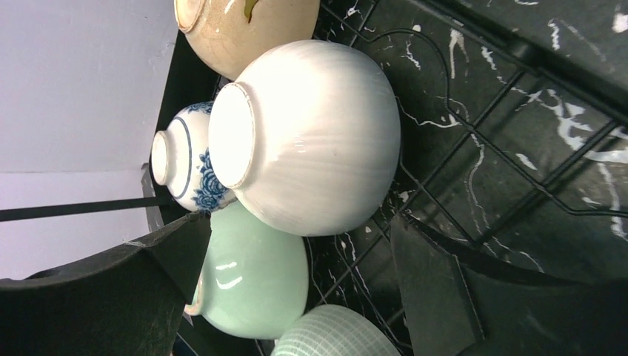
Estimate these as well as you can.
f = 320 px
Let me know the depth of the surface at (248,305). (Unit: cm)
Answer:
21.4
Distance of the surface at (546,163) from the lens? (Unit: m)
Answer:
0.139
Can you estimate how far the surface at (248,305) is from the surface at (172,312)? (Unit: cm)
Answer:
10.9
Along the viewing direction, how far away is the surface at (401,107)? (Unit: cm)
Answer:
19.4
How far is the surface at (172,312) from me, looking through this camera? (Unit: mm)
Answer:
111
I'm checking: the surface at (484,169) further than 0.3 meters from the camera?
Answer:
no
